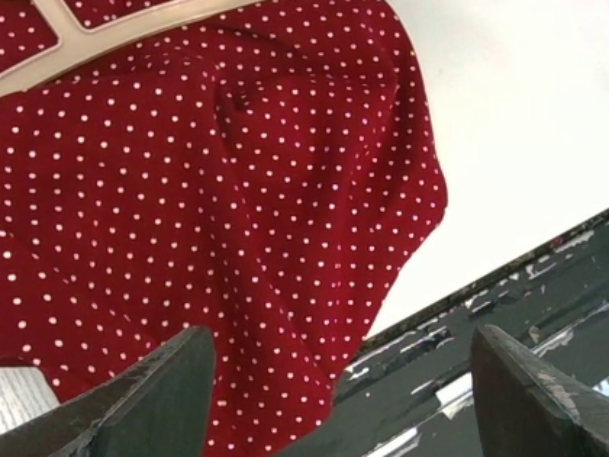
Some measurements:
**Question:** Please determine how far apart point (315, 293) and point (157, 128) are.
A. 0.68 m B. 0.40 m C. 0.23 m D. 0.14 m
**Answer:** D

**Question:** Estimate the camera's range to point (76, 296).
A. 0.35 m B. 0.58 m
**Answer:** A

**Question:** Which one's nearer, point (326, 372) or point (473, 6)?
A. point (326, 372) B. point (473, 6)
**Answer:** A

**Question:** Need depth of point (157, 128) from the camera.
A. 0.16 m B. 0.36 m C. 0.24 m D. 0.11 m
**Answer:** B

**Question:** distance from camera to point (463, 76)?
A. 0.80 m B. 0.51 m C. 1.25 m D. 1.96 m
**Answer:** B

